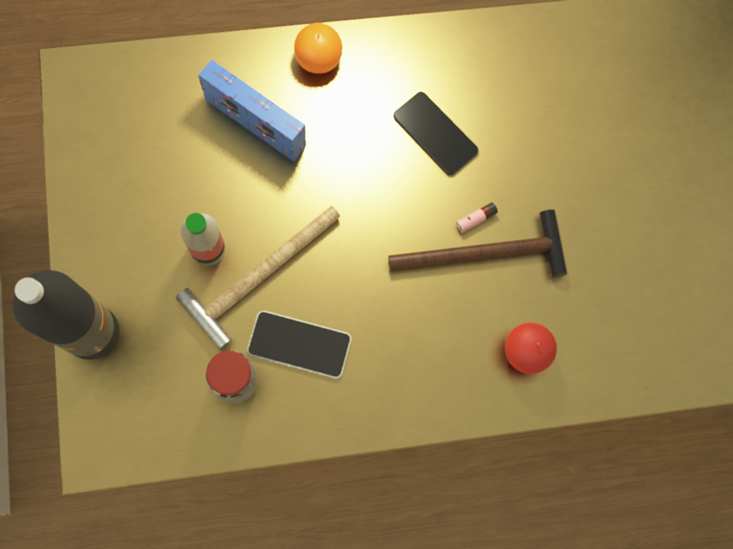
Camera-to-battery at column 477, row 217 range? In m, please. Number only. 1.42
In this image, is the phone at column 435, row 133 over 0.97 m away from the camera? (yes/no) yes
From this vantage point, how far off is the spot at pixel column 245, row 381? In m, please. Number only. 1.25
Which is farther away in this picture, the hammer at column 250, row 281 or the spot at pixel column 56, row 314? hammer at column 250, row 281
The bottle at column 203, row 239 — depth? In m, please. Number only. 1.29
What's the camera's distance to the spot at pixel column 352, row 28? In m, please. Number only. 1.51
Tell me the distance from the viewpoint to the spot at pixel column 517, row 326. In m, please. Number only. 1.36
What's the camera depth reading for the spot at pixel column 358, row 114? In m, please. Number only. 1.48
